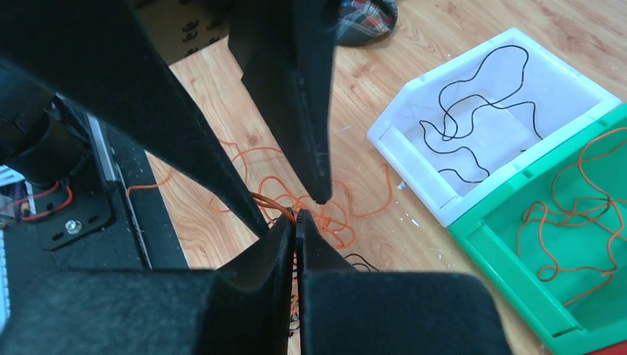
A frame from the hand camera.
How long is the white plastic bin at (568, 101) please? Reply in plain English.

18.5 centimeters, roughly.

